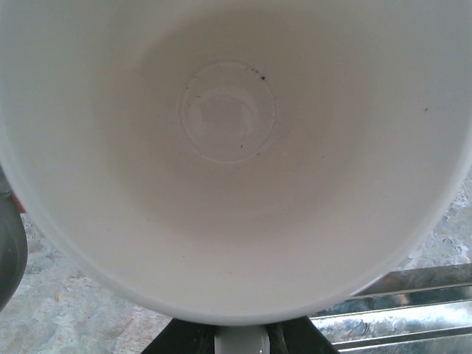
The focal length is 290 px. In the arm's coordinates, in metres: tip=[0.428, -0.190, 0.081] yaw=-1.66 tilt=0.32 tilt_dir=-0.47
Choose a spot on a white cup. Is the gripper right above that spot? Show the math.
White cup: at (234, 160)
Going straight down, the gripper lands at: (239, 277)
Gap right in the picture ≈ 0.006 m
Gap up in the picture ≈ 0.032 m
Picture right, in the arm's axes = (cos(yaw), sin(yaw)) = (cos(-1.66), sin(-1.66)) = (-0.089, -0.996)
Picture up, in the arm's axes = (-sin(yaw), cos(yaw)) = (0.996, -0.089)
Move = gap right * picture right + gap up * picture up = 0.006 * (-0.089, -0.996) + 0.032 * (0.996, -0.089) = (0.031, -0.009) m
Goal = tip + move = (0.428, -0.190) + (0.031, -0.009) = (0.459, -0.199) m
Length of the move = sqrt(0.031^2 + (-0.009)^2) = 0.032 m
Lined up (within 0.02 m)? 0.032 >= 0.02, so no
